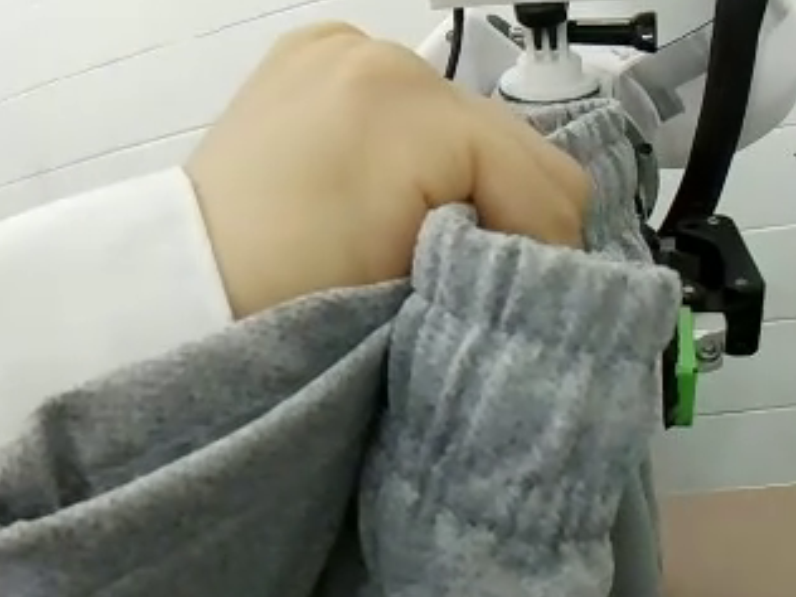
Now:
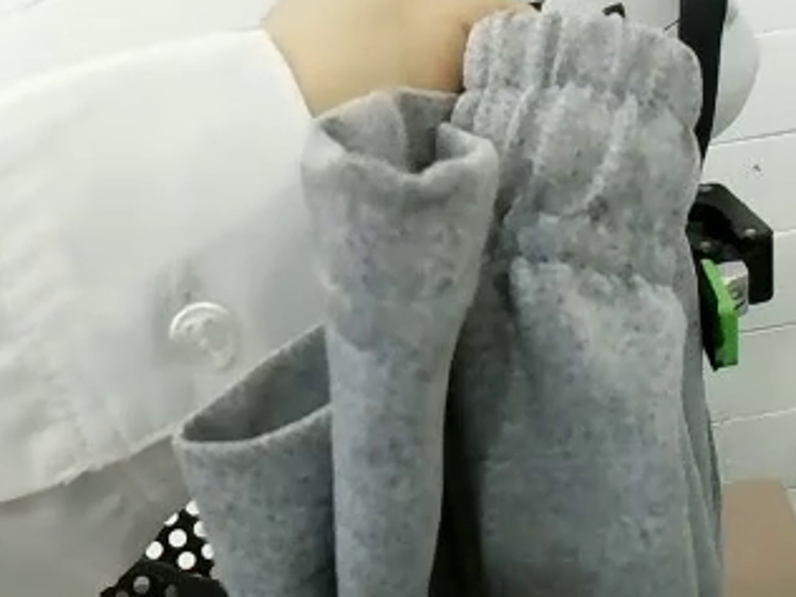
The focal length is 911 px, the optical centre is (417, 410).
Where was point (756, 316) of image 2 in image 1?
out of view
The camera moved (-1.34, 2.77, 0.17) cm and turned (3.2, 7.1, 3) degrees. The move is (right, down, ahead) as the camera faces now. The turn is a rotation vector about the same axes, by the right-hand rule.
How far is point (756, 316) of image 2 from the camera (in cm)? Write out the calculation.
Match in image 1: out of view, so can't triangulate
Estimated depth ≈ 172.5 cm
